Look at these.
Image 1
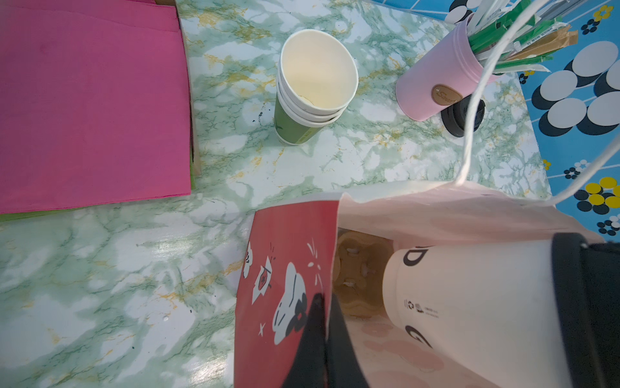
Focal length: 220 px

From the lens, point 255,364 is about 13.0 cm away.
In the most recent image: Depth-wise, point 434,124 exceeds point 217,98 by 16.2 cm.
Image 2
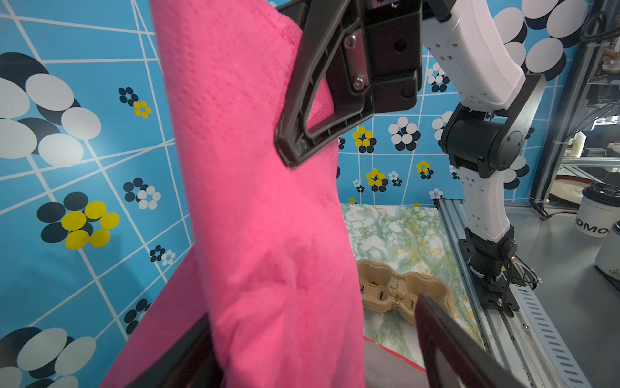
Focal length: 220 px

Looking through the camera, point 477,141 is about 32.3 cm away.
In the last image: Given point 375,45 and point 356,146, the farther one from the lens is point 356,146.
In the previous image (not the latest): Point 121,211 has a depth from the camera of 26.5 cm.
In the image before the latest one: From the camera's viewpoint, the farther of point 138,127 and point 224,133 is point 224,133.
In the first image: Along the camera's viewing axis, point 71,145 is 21.3 cm out.
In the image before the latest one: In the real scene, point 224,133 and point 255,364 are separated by 28.0 cm, point to point.
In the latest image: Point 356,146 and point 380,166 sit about 11.9 cm from each other.
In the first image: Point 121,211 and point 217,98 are 18.8 cm apart.
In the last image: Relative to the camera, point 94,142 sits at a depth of 42.4 cm.
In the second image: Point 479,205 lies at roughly 40.6 cm from the camera.
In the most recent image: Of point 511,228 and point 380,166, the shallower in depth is point 511,228.
